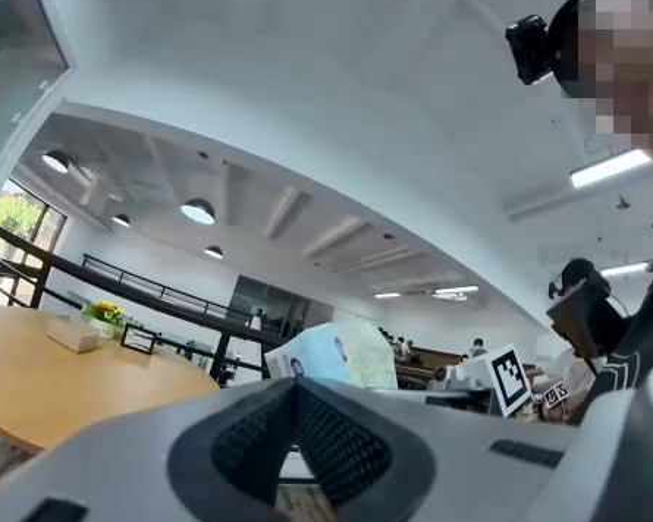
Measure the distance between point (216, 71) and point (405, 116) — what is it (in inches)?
79.40

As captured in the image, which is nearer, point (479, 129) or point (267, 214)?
point (479, 129)

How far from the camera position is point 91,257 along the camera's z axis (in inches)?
161.46

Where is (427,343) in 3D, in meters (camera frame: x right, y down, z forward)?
(2.964, 2.343, 6.012)

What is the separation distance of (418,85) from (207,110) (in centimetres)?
205.3

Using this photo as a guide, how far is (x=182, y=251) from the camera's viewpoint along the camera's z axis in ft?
18.308

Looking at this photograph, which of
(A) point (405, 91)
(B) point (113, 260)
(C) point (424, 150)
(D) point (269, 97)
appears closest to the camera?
(D) point (269, 97)

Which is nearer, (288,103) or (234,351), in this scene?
(288,103)

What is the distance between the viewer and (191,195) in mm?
4822

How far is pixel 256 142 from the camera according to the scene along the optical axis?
1.425m

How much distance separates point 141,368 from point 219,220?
242.52 inches

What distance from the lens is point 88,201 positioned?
104.64 inches

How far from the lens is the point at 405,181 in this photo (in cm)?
204.4

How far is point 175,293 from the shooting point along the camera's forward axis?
17.543 feet

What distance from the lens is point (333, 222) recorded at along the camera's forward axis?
499.6cm

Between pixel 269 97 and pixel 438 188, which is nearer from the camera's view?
pixel 269 97

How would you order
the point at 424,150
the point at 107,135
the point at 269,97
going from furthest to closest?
the point at 107,135 → the point at 424,150 → the point at 269,97

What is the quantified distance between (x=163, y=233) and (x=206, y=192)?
212.5 centimetres

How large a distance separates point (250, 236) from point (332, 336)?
665.5cm

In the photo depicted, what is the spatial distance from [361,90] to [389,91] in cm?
34.0

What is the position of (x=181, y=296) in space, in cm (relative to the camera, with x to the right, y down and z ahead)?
(-410.7, 101.6, 541.4)

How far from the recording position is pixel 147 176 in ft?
13.288

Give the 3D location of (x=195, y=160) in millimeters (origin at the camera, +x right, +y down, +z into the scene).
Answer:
(-2411, -1958, 3559)
